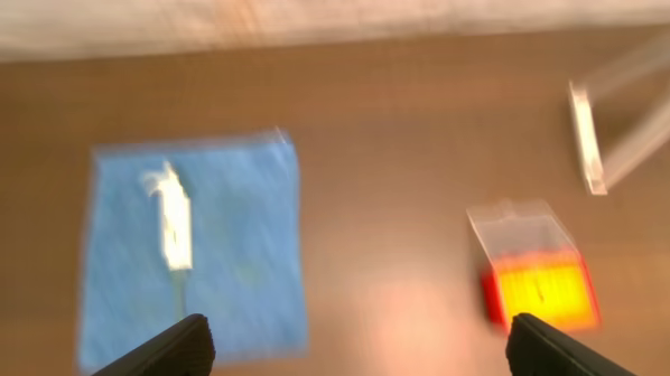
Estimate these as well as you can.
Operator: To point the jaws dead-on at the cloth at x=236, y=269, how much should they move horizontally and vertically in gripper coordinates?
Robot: It's 7.1 in left and 9.2 in down in the gripper's frame.
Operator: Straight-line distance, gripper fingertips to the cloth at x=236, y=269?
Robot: I'd put it at 17.3 in.
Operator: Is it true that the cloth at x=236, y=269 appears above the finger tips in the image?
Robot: Yes.
